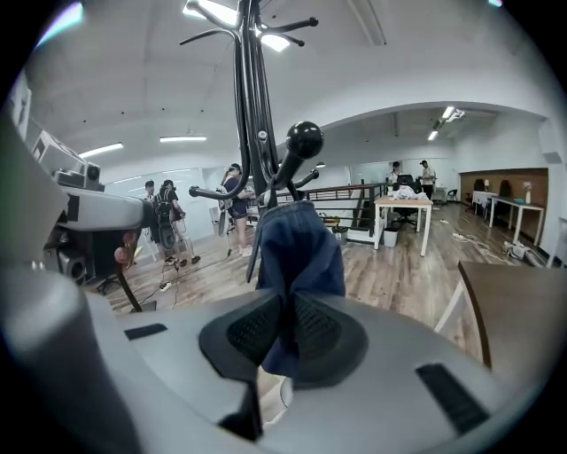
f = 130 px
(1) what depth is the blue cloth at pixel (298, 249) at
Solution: Approx. 0.3 ft.
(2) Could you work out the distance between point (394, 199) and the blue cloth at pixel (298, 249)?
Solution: Approx. 7.6 ft.
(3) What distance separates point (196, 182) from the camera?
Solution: Approx. 13.2 ft.
